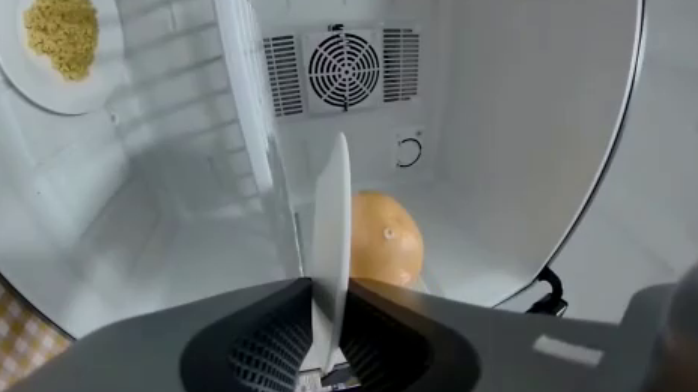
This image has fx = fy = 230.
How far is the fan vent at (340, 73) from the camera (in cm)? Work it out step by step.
Real span ≈ 8.0 cm
Edges: (322, 99), (366, 40)
Span in the image = √((366 − 322)² + (99 − 40)²) = 74 px
Distance from the camera = focal length × real span ÷ span in the image = 230 × 8.0 ÷ 74 = 24.9 cm
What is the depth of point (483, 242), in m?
0.224
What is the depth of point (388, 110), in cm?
27.2
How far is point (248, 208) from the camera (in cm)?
29.3
